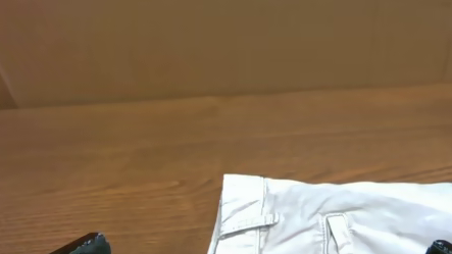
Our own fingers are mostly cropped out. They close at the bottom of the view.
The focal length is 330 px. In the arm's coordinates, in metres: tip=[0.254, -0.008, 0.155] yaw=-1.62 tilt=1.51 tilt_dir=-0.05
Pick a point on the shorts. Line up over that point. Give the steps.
Shorts: at (370, 247)
Where the gripper would land: below the image
Offset right in the image ≈ 0.077 m
Offset up in the image ≈ 0.117 m
Image right, in the arm's axes = (cos(yaw), sin(yaw)) = (cos(-1.62), sin(-1.62)) = (-0.049, -0.999)
Image up, in the arm's axes = (-sin(yaw), cos(yaw)) = (0.999, -0.049)
Move = offset right × image right + offset up × image up = 0.077 × (-0.049, -0.999) + 0.117 × (0.999, -0.049) = (0.113, -0.083) m
Goal = tip + move = (0.254, -0.008) + (0.113, -0.083) = (0.367, -0.091) m
Length of the move = √(0.113² + (-0.083)²) = 0.140 m
Already lined up (within 0.02 m)? 0.140 ≥ 0.02, so no
